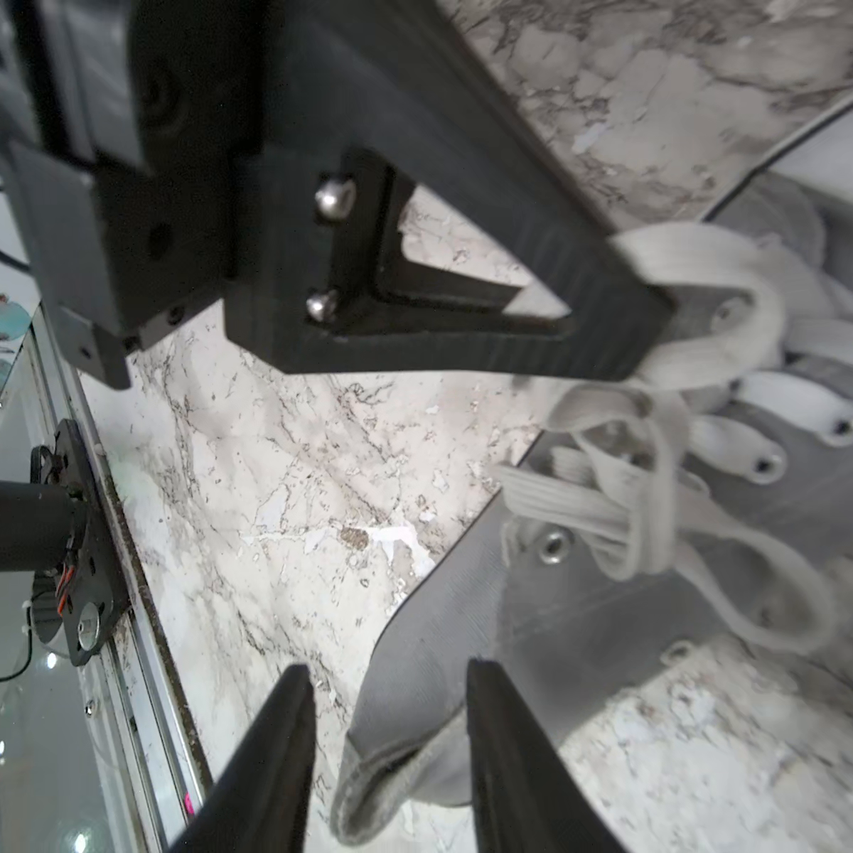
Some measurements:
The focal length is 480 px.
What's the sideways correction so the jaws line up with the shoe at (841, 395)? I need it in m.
About 0.097 m right, I think.

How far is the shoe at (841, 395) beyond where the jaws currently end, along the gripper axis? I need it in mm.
31 mm more.

